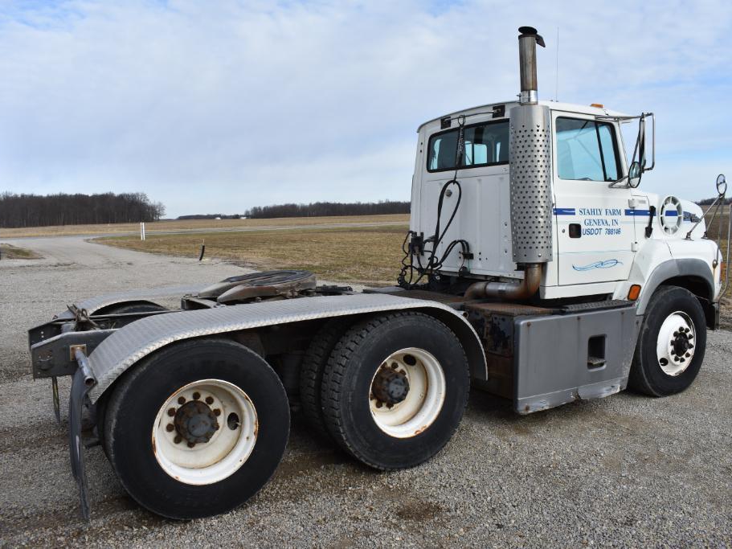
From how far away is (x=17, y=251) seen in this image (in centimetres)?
2957

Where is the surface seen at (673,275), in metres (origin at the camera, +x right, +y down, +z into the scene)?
(2.90, 0.01, 5.63)

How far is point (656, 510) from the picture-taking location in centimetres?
350

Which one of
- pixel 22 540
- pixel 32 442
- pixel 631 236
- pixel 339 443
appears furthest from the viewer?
pixel 631 236

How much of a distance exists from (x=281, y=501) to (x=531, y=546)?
147 cm

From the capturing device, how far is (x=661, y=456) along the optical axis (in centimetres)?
428

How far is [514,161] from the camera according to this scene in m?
4.80

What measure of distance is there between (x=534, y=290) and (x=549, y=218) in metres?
0.59

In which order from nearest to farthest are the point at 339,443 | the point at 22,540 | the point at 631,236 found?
the point at 22,540
the point at 339,443
the point at 631,236

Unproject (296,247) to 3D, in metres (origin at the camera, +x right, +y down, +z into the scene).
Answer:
(-3.73, -1.48, 32.52)

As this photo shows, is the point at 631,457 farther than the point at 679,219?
No

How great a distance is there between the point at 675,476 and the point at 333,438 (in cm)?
228

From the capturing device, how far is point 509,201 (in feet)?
16.3

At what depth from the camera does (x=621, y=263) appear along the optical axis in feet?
17.7

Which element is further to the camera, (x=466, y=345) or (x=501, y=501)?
(x=466, y=345)

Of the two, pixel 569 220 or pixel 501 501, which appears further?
pixel 569 220

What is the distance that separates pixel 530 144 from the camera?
187 inches

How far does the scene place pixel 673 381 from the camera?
5.70m

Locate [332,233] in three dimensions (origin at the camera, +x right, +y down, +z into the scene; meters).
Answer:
(-2.82, -3.44, 50.44)

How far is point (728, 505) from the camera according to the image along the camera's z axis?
3.54m

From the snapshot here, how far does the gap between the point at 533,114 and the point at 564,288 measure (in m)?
1.45

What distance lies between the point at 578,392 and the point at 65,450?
3.97 m

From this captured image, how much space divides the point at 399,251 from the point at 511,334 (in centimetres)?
2233
